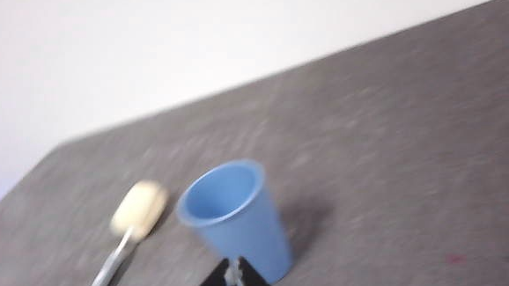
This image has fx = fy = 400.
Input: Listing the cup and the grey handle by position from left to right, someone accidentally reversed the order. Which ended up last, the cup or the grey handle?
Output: the grey handle
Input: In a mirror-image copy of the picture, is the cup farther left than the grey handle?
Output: yes
